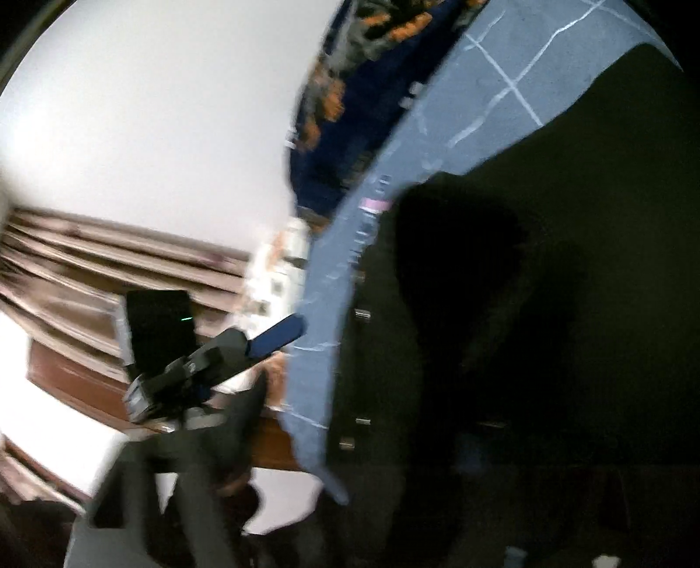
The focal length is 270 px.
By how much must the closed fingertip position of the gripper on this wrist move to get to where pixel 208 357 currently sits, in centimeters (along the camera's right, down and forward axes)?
(-7.8, -0.3, 0.3)

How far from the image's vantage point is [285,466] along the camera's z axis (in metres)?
1.143

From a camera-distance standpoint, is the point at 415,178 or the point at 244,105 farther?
the point at 244,105

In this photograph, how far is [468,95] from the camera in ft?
0.594

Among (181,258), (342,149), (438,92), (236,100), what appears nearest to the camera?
(438,92)

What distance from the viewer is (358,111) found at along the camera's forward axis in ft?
1.075

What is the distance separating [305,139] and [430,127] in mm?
301

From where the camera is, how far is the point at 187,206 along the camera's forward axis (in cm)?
89.0

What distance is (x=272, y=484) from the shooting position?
1103 millimetres

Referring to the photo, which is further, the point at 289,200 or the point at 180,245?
the point at 180,245

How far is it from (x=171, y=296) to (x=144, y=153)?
800mm

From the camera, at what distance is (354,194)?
0.481 m

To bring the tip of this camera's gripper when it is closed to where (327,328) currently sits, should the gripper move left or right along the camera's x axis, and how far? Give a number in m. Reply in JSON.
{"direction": "left", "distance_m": 0.034}

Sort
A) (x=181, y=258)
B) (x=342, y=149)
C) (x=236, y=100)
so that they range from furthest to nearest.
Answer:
(x=181, y=258), (x=236, y=100), (x=342, y=149)

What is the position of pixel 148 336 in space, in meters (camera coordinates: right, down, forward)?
(-0.167, 0.033, 0.179)

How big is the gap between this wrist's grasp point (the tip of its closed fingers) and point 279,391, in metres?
0.636

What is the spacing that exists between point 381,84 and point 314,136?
180 mm

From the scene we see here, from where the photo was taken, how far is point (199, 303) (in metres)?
1.050

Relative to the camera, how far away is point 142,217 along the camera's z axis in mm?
951

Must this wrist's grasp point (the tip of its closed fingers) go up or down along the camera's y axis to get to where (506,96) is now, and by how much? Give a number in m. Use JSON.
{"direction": "up", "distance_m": 0.187}

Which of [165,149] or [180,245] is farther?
[180,245]

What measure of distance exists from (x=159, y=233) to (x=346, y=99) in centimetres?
118.1

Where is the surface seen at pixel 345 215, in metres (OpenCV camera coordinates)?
(-0.006, -0.158, 0.505)

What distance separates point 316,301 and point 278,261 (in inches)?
12.98

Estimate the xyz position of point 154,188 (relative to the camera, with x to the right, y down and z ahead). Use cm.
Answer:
(-74.8, -41.7, 78.1)

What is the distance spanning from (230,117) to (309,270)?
0.475m

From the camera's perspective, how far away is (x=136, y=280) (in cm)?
93.9
